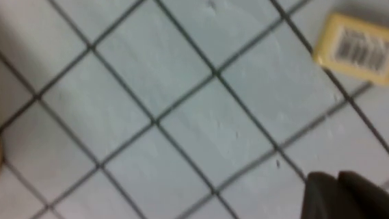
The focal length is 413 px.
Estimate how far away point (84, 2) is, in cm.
20.8
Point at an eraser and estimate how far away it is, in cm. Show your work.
Position in the image: (354, 50)
Endpoints: (349, 74), (365, 21)
Size in the image = sqrt((365 - 349)**2 + (74 - 21)**2) = 55 px
True size ~ 2.7 cm
Distance from the camera = focal length * true size / size in the image = 413 * 2.7 / 55 = 20.3 cm
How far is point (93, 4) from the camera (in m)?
0.208
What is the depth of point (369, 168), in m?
0.221
